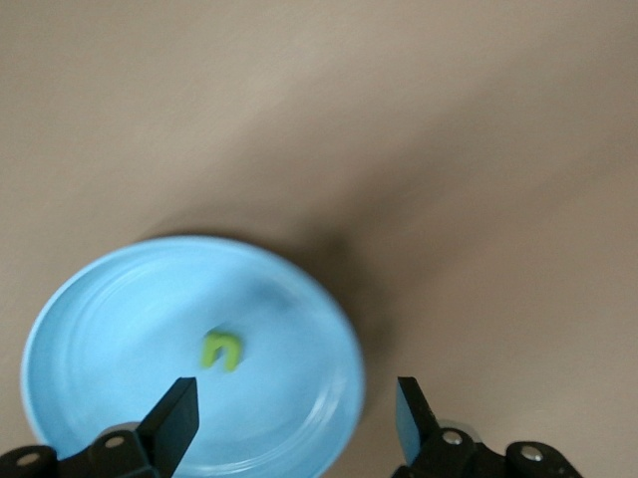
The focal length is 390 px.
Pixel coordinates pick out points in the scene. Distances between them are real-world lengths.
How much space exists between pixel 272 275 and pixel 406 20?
0.156 metres

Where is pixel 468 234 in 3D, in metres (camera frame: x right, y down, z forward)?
(0.091, -0.006, 0.240)

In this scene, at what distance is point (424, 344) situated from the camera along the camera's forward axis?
0.848 ft

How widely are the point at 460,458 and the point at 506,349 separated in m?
0.190

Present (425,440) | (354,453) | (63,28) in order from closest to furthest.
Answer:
(425,440)
(63,28)
(354,453)

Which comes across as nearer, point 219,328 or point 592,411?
point 219,328

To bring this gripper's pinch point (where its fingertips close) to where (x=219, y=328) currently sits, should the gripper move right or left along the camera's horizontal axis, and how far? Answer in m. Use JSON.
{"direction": "left", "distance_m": 0.052}

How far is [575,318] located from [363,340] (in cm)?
14.7

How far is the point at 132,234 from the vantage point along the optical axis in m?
0.224

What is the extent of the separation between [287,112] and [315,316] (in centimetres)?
11.8

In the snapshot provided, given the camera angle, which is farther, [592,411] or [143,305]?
[592,411]

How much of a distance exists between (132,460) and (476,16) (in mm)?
247

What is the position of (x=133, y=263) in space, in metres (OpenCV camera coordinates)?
(-0.105, 0.011, 0.213)

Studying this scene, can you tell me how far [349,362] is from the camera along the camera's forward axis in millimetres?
233

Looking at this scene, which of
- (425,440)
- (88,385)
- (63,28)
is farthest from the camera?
(88,385)

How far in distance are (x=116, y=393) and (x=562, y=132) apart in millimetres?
317

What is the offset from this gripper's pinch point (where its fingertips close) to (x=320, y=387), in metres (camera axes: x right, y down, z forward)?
(0.009, 0.031, 0.084)

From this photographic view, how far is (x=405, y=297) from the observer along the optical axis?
0.248 m

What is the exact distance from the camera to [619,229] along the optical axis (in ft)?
0.811

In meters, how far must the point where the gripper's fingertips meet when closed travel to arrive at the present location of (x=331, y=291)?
0.086

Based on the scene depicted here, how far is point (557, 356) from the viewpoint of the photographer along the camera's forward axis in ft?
0.884

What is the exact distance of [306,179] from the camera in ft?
0.732

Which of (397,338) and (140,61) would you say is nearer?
(140,61)

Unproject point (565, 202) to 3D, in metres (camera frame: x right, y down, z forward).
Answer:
(0.152, -0.026, 0.239)

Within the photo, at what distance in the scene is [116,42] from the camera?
0.644ft

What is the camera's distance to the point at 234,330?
23.6 cm

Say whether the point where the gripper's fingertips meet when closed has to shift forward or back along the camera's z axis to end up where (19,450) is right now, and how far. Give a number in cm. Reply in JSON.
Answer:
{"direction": "back", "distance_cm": 6.5}
